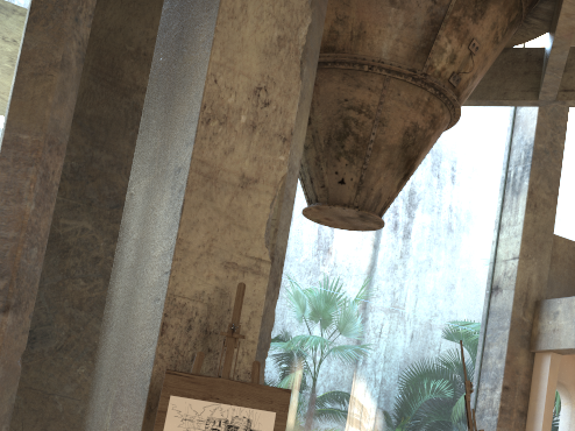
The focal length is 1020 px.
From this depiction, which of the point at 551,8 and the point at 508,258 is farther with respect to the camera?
the point at 508,258

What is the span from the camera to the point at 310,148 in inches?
389

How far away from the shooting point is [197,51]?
6.48 meters

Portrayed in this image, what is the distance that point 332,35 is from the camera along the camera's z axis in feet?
31.4

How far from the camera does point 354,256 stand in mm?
55585

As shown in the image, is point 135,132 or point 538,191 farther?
point 538,191

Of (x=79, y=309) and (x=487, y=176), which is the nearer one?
(x=79, y=309)

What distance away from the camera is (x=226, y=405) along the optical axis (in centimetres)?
547

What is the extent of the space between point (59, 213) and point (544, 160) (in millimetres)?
7677

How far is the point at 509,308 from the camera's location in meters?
13.8

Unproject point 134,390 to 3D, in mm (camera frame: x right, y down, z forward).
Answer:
(-893, 1021, 5941)

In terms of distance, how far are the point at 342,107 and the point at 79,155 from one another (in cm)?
244

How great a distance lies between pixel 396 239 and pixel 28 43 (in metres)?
50.0

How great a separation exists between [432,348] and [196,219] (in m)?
52.0

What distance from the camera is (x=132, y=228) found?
6734 mm

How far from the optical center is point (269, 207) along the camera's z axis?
629 centimetres

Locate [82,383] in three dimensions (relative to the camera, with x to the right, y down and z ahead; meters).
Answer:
(-1.90, 1.56, 9.47)

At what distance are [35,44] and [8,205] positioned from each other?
1.16 metres

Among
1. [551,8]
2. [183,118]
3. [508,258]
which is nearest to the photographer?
[183,118]

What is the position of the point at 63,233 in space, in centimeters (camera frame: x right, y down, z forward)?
(-200, 17, 929)

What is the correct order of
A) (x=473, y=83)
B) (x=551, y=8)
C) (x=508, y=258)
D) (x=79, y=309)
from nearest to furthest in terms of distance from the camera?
(x=79, y=309) → (x=473, y=83) → (x=551, y=8) → (x=508, y=258)

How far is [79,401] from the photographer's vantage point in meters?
9.44

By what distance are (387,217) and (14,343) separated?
50.4m
